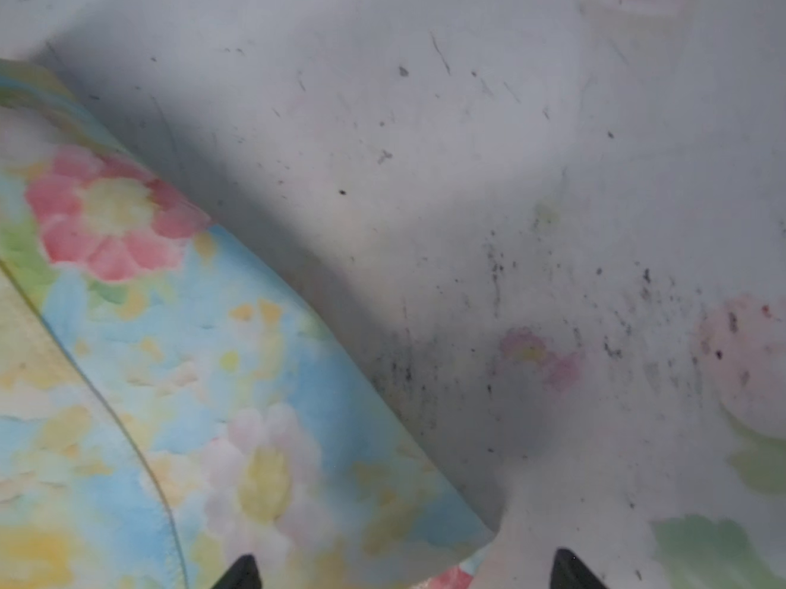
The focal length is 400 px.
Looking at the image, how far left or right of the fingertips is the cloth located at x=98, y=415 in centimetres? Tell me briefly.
9.9 centimeters left to line up with the cloth.

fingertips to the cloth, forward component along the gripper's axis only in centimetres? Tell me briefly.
Still 4.9 centimeters.

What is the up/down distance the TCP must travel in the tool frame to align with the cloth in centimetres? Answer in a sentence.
You need 0.7 centimeters up.

